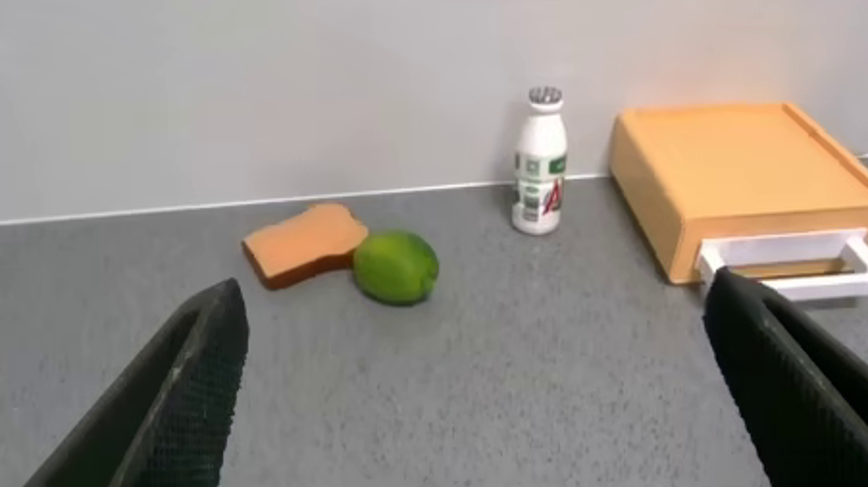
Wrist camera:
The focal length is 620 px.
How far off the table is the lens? 390 mm
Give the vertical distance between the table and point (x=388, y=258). 51 mm
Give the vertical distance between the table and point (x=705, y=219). 74 mm
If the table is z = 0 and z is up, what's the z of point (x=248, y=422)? 0 mm
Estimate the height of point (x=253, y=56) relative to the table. 162 mm
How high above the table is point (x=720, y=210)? 75 mm
